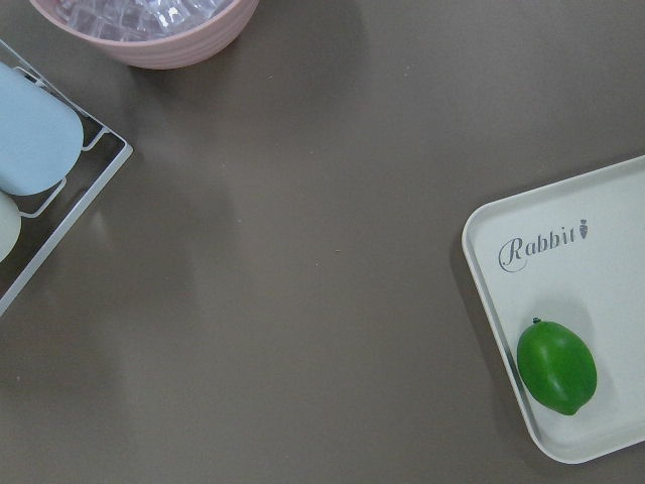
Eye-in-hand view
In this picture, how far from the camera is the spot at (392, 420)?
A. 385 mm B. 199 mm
A. 385 mm
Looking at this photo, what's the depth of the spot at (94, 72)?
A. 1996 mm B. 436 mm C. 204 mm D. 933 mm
B. 436 mm
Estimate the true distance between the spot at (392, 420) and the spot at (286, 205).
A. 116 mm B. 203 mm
B. 203 mm
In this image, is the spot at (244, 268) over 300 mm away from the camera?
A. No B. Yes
B. Yes
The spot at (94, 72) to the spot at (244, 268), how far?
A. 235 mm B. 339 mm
A. 235 mm
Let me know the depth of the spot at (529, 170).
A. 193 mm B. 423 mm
B. 423 mm
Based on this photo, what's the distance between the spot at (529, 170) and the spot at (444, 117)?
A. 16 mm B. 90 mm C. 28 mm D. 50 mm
B. 90 mm
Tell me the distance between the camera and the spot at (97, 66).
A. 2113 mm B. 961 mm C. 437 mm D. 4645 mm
C. 437 mm
